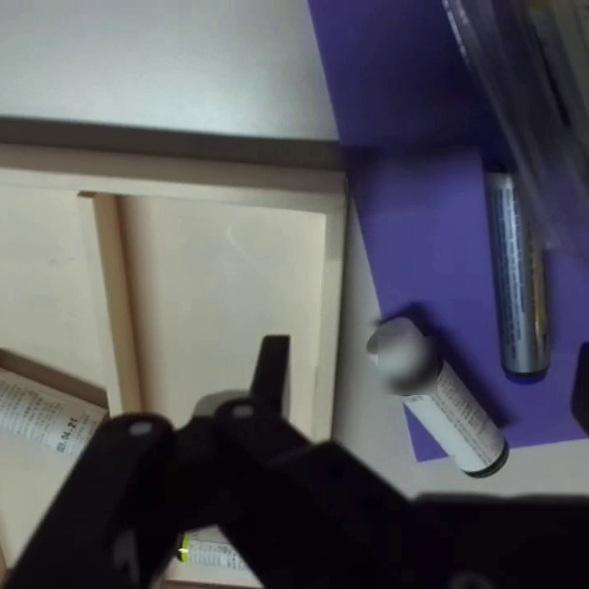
How far does the white-labelled vial at <457, 421> lie from the point of view of this shot?
About 241 millimeters
How far from the marker at <521, 287> is the white-labelled vial at <457, 421>?
About 60 millimeters
Quick one: depth of the marker at <521, 287>?
About 222 millimeters
Verify: width of the marker at <521, 287> > 8 millimeters? (Y/N)
Y
